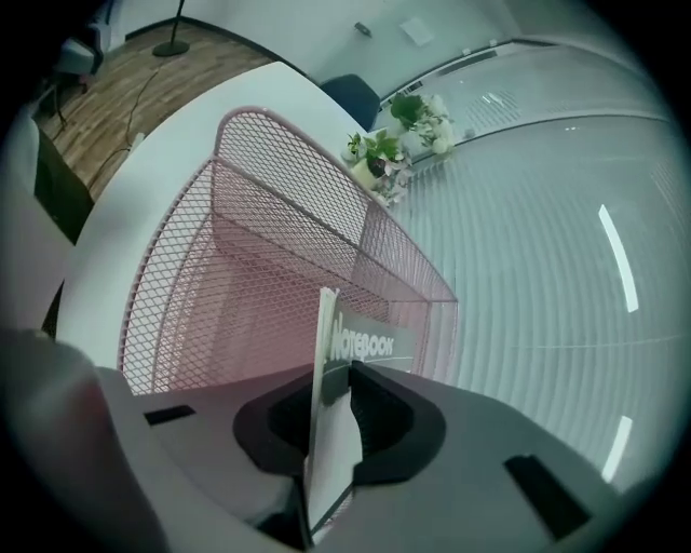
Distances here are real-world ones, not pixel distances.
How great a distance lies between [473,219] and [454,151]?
25.3 cm

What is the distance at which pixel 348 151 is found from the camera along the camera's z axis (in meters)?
0.457

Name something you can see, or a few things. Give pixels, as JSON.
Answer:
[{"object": "notebook", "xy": [361, 344]}]

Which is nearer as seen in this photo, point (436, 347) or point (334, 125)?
point (436, 347)

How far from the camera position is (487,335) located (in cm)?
20.6

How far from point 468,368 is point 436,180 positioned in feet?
1.533

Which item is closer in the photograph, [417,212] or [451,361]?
[451,361]

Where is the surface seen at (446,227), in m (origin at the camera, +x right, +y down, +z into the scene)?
(0.230, -0.111, 0.330)

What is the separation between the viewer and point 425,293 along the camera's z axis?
233 mm

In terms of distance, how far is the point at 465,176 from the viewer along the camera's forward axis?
32.7 cm

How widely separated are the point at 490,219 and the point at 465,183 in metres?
0.136

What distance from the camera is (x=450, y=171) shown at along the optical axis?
367mm

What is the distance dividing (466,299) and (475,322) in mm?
44

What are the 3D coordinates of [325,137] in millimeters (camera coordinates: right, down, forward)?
(-68, -459, 444)

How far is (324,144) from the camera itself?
0.440m

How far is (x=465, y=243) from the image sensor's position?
0.938 ft

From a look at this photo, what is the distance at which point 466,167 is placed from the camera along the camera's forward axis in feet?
1.083

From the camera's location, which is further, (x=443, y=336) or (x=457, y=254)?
(x=457, y=254)
